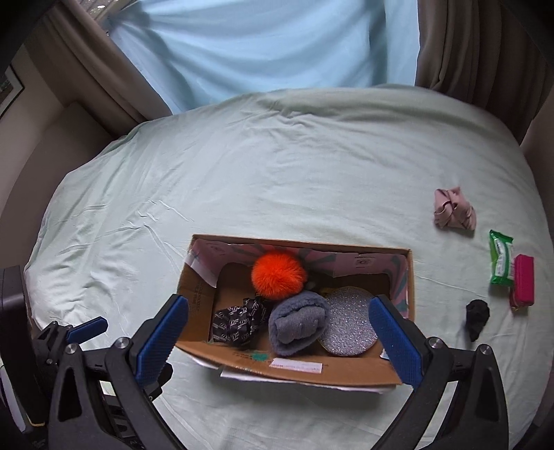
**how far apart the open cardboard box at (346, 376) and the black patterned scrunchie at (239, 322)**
around 16.3 centimeters

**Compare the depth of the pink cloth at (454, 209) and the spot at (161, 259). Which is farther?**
the spot at (161, 259)

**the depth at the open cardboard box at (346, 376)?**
around 19.9 centimeters

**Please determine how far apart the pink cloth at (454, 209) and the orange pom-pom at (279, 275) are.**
around 33.1 centimeters

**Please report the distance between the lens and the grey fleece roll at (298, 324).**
around 24.5 centimeters

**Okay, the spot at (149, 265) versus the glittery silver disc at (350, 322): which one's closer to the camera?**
the glittery silver disc at (350, 322)

